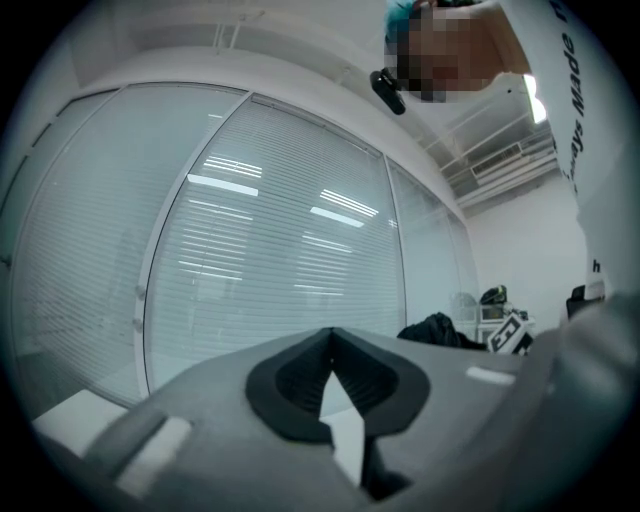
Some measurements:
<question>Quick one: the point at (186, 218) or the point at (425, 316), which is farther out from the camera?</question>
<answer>the point at (425, 316)</answer>
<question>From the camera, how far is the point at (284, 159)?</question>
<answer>26.0 inches</answer>
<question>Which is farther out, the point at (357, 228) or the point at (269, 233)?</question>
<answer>the point at (357, 228)</answer>
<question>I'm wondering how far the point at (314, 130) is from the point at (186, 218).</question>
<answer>38.1 inches</answer>
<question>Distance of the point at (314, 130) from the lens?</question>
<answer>34.0 inches</answer>
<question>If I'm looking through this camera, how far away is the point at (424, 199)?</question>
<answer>60.7 inches</answer>
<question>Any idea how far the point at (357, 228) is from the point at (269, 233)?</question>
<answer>19.1 inches</answer>
